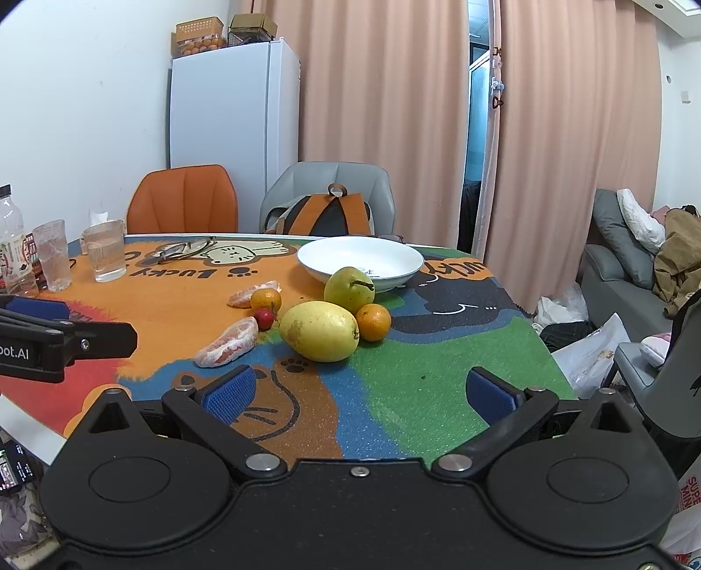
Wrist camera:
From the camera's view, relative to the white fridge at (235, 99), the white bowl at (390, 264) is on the right.
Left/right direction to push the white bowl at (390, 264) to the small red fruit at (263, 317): left.
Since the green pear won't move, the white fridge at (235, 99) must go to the right in the image to meet it.
